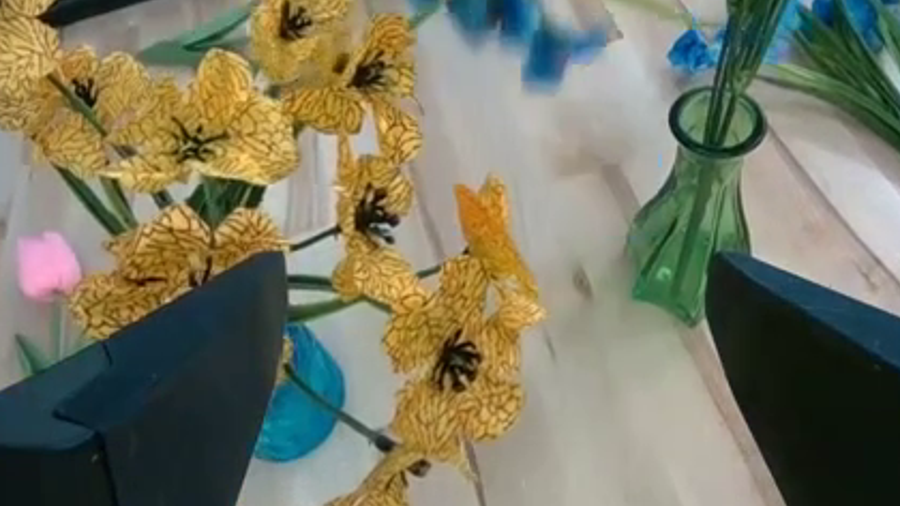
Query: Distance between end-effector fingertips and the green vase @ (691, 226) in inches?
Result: I estimate 9 inches.
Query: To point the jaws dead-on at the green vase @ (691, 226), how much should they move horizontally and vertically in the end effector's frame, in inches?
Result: Move the gripper 4 inches right and 3 inches down.
